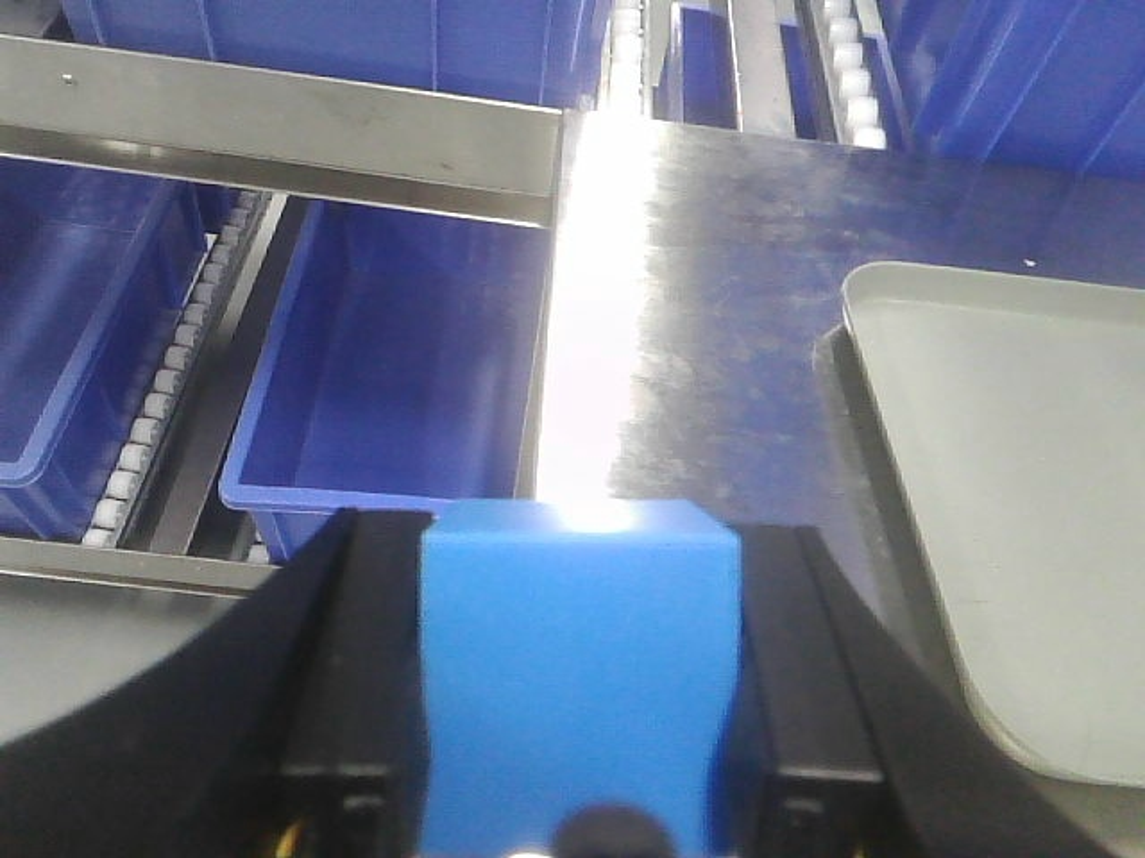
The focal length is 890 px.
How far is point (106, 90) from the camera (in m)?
0.556
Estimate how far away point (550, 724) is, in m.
0.092
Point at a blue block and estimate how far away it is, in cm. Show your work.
Location: (582, 624)
Opposite edges: (424, 678), (736, 678)
Size in the image = 736 - 424 = 312 px
Actual size: about 3.3 cm
Distance from the camera = focal length * actual size / size in the image = 890 * 3.3 / 312 = 9.4 cm
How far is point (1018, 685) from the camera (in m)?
0.298
